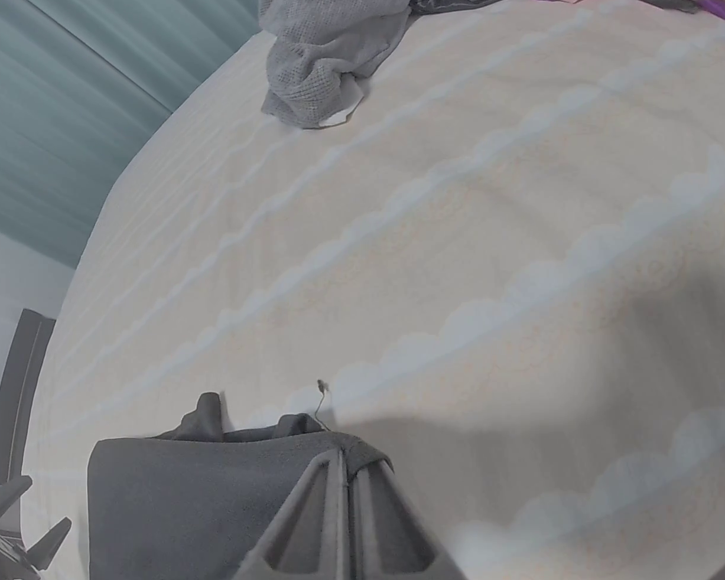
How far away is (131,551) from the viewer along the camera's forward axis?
0.147 meters

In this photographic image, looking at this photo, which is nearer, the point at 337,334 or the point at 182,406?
the point at 337,334

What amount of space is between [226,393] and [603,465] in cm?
18.7

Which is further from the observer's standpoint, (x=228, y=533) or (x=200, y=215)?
(x=200, y=215)

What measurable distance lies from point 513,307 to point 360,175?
0.124 meters

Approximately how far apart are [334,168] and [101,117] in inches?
67.35

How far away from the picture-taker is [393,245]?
0.502 ft

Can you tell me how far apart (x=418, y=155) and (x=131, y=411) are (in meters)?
0.315

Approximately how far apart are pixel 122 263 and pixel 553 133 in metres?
0.567

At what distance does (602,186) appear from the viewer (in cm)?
10.9

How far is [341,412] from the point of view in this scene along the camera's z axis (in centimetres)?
13.1

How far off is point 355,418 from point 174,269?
0.844ft

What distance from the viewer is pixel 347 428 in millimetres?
126

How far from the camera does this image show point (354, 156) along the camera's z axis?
0.655ft

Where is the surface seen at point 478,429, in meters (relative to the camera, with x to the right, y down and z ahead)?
(0.042, 0.050, 0.101)

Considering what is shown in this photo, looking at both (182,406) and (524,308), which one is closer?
(524,308)

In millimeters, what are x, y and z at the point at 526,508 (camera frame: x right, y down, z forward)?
(56, 71, 82)

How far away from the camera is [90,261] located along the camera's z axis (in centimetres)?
64.0

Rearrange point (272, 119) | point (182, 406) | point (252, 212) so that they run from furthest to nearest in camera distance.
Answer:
point (272, 119)
point (252, 212)
point (182, 406)

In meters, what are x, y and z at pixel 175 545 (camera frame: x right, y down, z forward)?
(-0.112, 0.157, 0.132)

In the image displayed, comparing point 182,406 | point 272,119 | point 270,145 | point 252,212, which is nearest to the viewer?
point 182,406

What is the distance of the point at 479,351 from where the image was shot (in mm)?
113

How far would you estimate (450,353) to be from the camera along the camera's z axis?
0.118m
